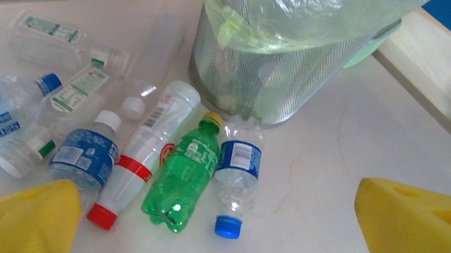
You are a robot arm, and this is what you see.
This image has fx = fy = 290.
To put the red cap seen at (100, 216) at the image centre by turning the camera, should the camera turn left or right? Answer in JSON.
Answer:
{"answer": "left"}
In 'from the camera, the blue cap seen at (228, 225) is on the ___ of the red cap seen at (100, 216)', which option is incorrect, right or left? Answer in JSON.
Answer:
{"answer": "left"}
